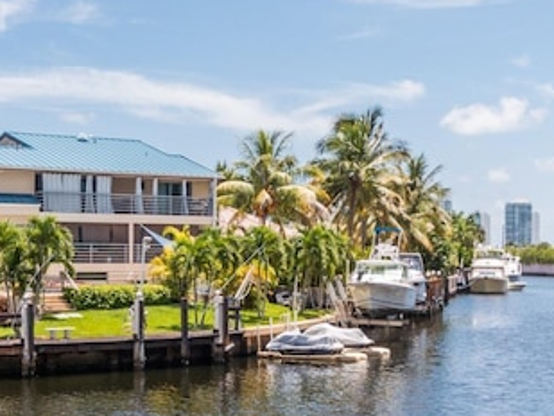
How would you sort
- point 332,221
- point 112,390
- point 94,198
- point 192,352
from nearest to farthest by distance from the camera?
point 112,390
point 192,352
point 94,198
point 332,221

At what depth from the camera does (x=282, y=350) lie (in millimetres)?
50446

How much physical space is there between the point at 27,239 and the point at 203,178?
23.9 metres

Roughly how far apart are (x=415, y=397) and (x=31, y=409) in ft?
46.5

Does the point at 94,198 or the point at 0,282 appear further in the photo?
the point at 94,198

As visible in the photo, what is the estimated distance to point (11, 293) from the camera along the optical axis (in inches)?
1876

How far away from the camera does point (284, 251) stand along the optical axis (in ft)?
196

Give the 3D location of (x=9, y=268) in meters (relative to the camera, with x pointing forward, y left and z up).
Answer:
(45.95, 11.54, -2.58)

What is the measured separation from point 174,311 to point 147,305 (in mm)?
1622

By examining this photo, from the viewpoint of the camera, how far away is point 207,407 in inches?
1426

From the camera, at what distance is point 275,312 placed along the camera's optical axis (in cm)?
6190

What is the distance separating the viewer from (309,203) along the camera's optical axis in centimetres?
7311

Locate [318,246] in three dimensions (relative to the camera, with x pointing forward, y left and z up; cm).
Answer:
(6176, -231, -220)

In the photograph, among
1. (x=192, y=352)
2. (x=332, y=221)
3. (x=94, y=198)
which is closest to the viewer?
(x=192, y=352)

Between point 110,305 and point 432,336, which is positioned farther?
point 432,336

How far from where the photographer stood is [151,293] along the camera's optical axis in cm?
5764

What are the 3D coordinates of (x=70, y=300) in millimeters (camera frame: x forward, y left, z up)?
(54131, 10444, -4676)

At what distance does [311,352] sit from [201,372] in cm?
648

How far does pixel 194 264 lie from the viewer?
174 ft

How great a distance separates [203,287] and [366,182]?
2484 cm

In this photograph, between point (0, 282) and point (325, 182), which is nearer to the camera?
point (0, 282)

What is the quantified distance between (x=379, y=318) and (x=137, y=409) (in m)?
39.1

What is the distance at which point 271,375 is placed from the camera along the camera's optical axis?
45.0 metres
